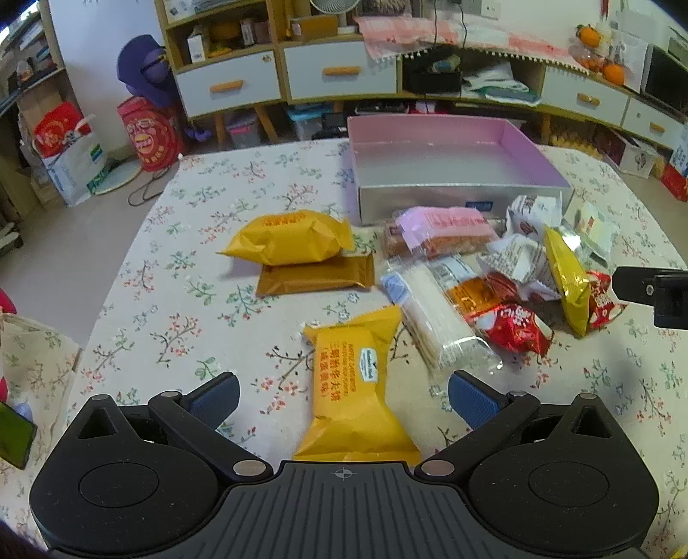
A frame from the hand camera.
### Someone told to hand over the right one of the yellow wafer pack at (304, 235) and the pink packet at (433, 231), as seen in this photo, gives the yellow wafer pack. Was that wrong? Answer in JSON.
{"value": "yes"}

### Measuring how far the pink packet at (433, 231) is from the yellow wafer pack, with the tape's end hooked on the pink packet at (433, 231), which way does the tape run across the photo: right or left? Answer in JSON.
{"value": "left"}

